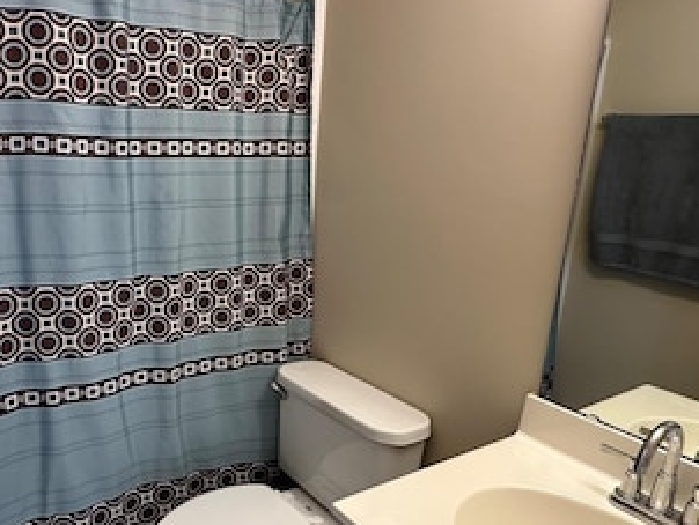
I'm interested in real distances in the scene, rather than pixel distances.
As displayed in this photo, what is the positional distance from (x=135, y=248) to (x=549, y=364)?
1069 millimetres

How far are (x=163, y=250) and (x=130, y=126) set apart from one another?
35 cm

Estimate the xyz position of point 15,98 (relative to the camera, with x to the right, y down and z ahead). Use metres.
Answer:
(-0.78, -0.38, 1.31)

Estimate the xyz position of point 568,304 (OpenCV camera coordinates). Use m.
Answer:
(0.45, 0.10, 1.37)

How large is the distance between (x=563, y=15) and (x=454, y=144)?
34 centimetres

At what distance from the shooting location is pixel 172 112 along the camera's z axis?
1.60m

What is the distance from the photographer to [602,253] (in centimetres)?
133

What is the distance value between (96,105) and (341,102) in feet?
2.31

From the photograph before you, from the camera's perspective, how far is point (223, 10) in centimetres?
167

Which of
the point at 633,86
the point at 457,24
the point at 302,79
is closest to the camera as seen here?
the point at 633,86

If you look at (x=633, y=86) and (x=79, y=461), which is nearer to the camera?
(x=633, y=86)

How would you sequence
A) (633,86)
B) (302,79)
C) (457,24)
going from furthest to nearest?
(302,79) → (457,24) → (633,86)

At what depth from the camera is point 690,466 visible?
3.85 feet

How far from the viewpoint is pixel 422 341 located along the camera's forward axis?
64.9 inches

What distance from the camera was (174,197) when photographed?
164 centimetres

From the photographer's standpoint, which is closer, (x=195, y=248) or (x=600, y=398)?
(x=600, y=398)

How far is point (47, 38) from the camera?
53.0 inches

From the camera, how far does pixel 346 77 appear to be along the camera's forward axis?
5.86ft

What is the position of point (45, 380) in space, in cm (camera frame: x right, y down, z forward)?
(-80, 31, 144)

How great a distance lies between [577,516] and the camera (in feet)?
3.93

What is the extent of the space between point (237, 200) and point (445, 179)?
24.1 inches

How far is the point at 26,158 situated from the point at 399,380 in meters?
1.14
